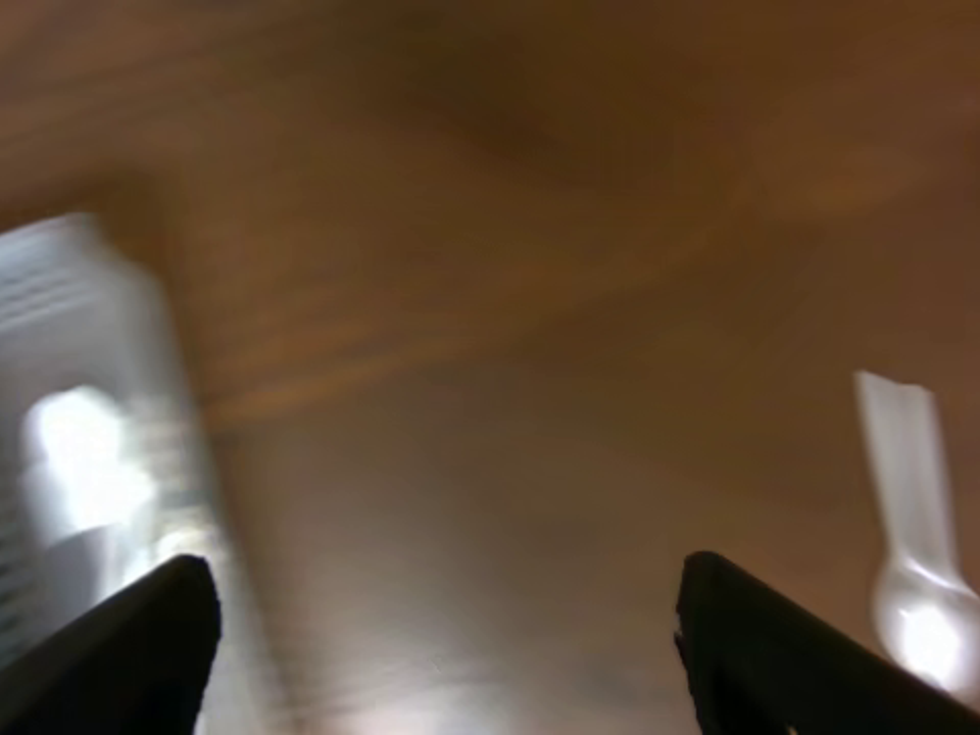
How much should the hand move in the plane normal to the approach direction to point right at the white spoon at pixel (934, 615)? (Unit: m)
The gripper should go 0.274 m right and 0.205 m down.
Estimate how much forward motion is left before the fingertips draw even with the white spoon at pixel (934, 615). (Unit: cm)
It's 20.2 cm.
